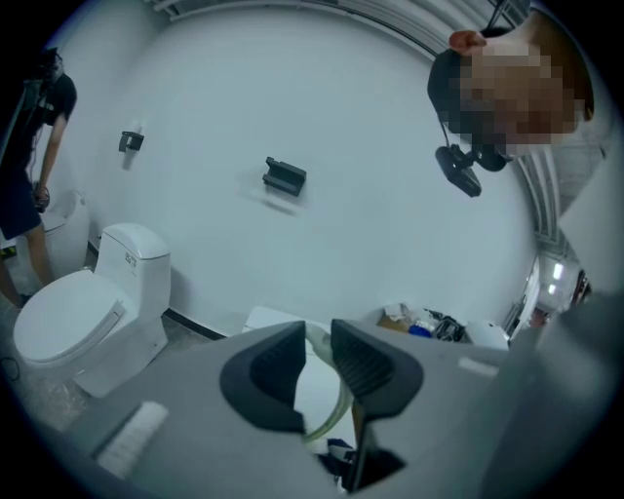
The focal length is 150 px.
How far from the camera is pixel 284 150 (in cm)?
59.2

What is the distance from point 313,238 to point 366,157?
1.551 ft

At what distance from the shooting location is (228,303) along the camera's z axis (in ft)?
2.419

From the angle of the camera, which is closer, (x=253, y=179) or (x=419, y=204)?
(x=253, y=179)

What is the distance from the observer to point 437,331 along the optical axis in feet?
1.817

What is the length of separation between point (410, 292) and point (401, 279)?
0.138 m

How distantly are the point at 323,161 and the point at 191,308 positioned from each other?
3.751 feet

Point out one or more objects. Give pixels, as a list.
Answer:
- green handle (335, 413)

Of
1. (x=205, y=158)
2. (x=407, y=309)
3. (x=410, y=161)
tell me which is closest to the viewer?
(x=205, y=158)

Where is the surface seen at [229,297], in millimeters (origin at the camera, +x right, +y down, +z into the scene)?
(-486, 273, 729)

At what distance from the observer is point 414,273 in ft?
2.530

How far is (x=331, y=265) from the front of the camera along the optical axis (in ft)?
2.381

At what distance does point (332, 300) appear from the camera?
2.533 feet

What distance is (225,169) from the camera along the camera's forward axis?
0.587m

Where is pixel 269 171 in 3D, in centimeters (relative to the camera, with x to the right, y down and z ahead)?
(-21.2, -35.6, 60.2)

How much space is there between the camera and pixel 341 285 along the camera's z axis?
2.474 feet

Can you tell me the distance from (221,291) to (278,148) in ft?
2.620
